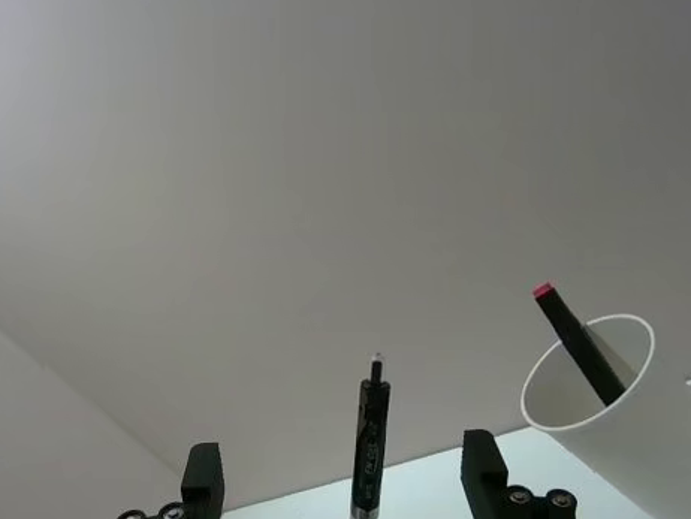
**How far from the camera would you say the spot at pixel (129, 207) is, in centimeters?**
Looks like 56.8 cm.

**camera to the spot at pixel (42, 340) longer than camera to the spot at pixel (331, 117)? Write 1 for yes and 0 for no.**
1

**quick check: the spot at pixel (428, 100) or the spot at pixel (673, 111) closer to cam?**
It looks like the spot at pixel (673, 111) is nearer.

**Estimate the camera's range to the spot at pixel (673, 45). Answer in centimeters.**
About 31.3 cm from the camera.

**Let me know the depth of the spot at pixel (557, 132). Answer in centimeters.**
The spot at pixel (557, 132) sits about 36.5 cm away.

**dist the spot at pixel (673, 45) to the spot at pixel (331, 117), in centimeters?**
Looks like 21.2 cm.

